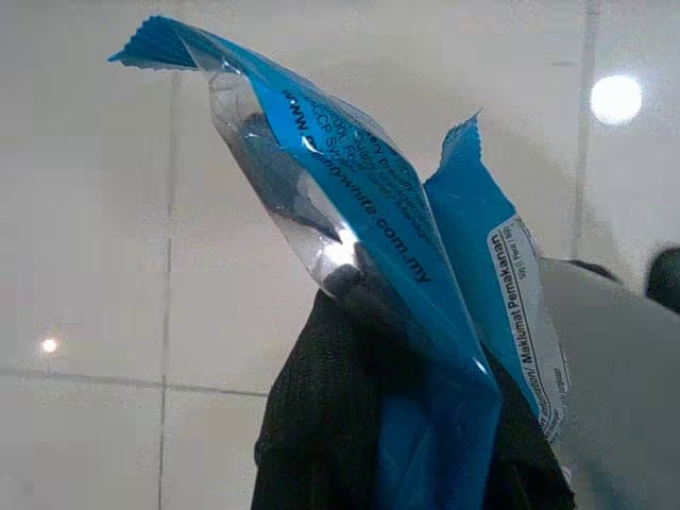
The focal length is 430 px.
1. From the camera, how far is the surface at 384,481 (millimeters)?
Looks like 62 millimeters.
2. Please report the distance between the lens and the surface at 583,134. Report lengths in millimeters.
It's 544 millimeters away.
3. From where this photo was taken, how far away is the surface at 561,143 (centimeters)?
54.7 centimeters or so.
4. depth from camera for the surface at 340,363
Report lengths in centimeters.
I'd estimate 6.3 centimeters.
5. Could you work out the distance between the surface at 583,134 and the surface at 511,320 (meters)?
They're about 0.543 meters apart.
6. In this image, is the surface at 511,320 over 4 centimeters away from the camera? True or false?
True
